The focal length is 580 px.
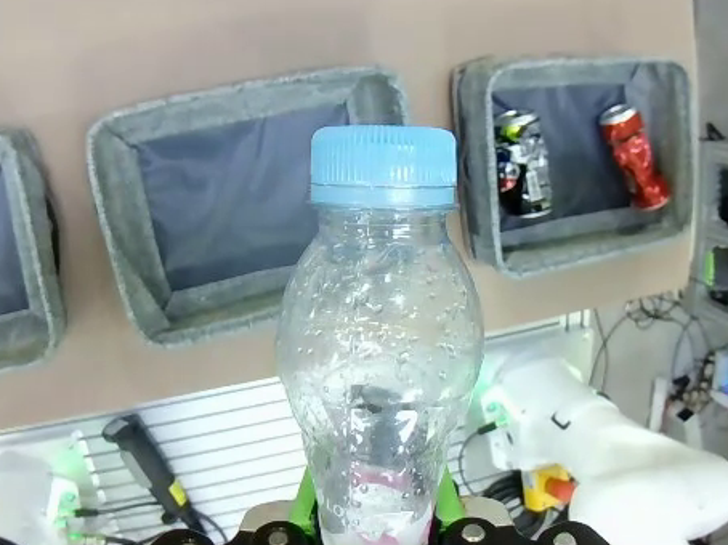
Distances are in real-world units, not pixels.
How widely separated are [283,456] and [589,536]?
0.793m

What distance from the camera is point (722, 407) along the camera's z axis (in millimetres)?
2170

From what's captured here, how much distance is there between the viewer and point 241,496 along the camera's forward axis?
842mm

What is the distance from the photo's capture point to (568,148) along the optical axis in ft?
2.160

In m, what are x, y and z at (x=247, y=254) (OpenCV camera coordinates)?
(-0.119, -0.020, 0.591)

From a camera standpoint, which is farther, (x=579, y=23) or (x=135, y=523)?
(x=135, y=523)

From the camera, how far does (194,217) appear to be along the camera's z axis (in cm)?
56.4

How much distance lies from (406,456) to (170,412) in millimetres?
751

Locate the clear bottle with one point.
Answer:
(380,359)

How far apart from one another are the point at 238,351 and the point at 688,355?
6.951 feet

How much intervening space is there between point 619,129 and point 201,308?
1.686 feet

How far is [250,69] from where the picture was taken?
54.6 centimetres

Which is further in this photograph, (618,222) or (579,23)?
(618,222)

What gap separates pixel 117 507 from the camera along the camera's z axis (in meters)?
0.772

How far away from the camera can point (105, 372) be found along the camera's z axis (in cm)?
58.6

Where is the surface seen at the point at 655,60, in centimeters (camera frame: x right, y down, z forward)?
(32.9, -24.6, 57.4)

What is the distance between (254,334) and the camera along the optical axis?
622 mm
